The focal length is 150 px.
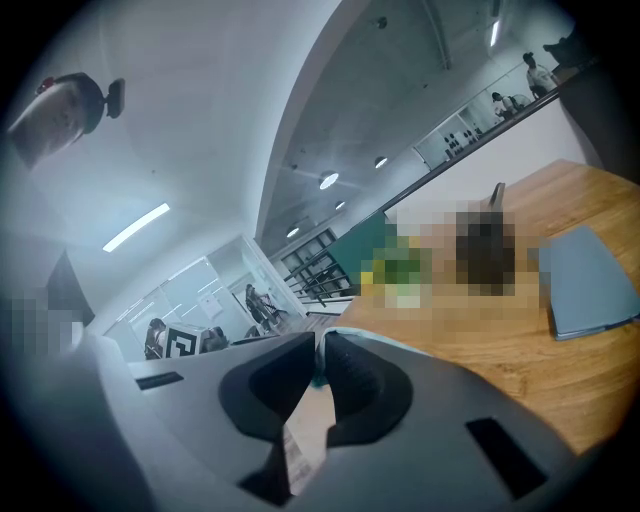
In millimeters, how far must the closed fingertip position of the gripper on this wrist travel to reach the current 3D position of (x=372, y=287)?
329

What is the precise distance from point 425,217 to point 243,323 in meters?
3.223

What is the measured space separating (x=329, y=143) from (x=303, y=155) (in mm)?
753

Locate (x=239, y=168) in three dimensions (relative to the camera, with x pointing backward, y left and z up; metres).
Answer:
(-1.988, 1.276, 1.386)

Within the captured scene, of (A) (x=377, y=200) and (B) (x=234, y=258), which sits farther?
(A) (x=377, y=200)

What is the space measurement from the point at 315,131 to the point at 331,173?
3.319 feet

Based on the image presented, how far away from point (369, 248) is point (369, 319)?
798 millimetres

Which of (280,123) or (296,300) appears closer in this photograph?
(280,123)

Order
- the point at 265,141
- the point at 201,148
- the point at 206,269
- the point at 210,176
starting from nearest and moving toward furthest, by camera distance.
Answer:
the point at 265,141
the point at 201,148
the point at 210,176
the point at 206,269

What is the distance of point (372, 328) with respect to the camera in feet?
1.266

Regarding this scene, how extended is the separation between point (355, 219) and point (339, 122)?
3369 mm

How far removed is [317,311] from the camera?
9.076 feet

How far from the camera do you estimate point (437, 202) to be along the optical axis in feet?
2.082

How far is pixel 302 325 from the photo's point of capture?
9.952 feet

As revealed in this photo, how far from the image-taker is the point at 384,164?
447.6 centimetres

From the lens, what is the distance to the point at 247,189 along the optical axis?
2177 millimetres

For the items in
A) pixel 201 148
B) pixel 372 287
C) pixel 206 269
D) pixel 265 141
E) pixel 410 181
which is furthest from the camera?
pixel 410 181

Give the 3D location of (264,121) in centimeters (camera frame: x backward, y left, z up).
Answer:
(-112.3, 55.3, 132.0)

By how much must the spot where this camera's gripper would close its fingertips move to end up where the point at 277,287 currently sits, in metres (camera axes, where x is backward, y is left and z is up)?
(-3.053, 0.944, -0.594)

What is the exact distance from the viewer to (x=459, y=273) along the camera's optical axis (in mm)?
303

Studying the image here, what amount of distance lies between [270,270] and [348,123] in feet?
12.650

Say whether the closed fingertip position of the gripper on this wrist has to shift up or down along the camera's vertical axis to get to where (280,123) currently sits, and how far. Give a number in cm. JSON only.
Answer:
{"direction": "up", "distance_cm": 122.4}

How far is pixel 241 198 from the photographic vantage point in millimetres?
2572

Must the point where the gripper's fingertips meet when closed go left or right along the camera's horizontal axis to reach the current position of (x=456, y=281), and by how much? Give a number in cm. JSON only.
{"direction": "right", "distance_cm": 33.4}

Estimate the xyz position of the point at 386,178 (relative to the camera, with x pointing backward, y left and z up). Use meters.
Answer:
(-4.646, -2.235, 2.729)

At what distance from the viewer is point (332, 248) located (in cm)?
142.3

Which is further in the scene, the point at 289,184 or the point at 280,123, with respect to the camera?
the point at 289,184
